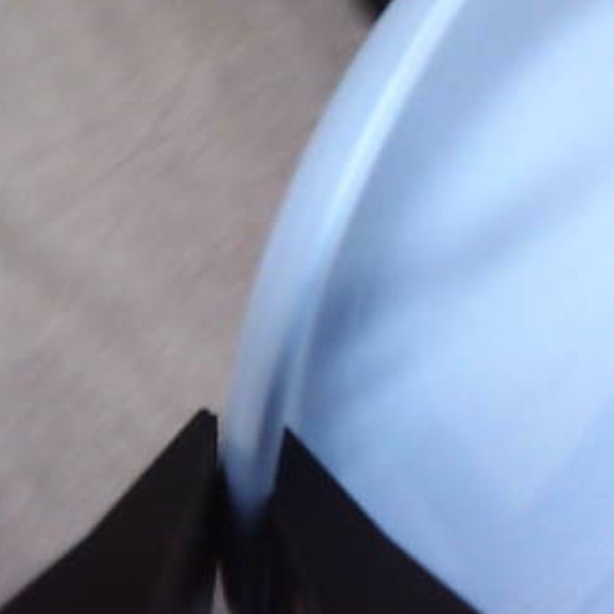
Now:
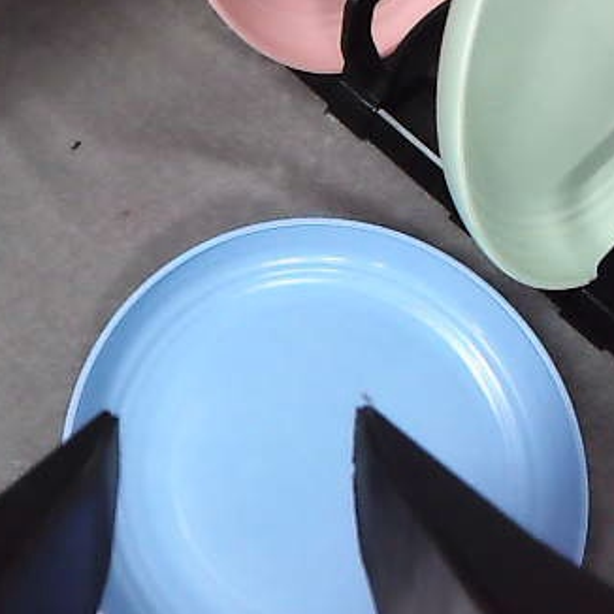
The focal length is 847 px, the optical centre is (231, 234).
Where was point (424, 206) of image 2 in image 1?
out of view
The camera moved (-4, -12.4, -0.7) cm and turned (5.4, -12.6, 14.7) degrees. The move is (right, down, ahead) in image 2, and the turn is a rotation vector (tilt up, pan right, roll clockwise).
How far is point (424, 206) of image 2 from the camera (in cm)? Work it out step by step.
Same point in image 1: out of view, so can't triangulate
Depth by eye ≈ 39.2 cm
